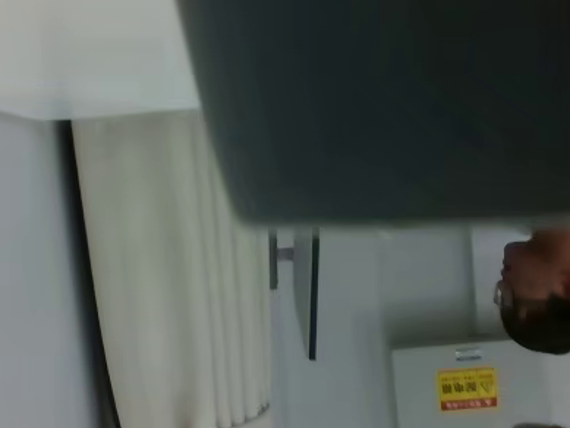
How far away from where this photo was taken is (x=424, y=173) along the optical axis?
9.3 centimetres

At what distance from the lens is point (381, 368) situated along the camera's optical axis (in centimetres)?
365.0

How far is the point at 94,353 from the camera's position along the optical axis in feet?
3.047

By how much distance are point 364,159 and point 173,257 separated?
800 mm

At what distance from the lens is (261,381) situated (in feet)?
3.156

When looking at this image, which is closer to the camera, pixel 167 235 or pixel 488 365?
pixel 167 235

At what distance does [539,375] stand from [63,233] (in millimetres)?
3045

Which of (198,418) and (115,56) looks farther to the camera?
(198,418)

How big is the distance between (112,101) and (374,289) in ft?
9.748

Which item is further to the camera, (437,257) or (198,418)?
(437,257)

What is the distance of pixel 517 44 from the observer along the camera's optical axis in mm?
89

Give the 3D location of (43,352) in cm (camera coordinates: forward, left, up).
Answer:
(78.2, 21.5, -12.3)

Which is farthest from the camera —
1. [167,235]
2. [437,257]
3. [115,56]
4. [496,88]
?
[437,257]

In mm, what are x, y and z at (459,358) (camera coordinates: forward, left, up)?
(3604, -700, -582)

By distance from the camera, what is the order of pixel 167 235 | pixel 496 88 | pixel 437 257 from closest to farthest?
pixel 496 88 < pixel 167 235 < pixel 437 257

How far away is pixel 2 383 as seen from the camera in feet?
2.259

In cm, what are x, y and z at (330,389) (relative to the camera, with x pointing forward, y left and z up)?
(368.2, -18.8, -72.7)

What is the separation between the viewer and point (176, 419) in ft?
2.987

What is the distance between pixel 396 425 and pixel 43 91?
10.696ft

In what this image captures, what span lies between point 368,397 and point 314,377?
23.7 cm

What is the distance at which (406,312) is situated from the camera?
3613 millimetres

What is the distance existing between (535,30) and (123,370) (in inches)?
33.70

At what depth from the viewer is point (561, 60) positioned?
0.088 meters
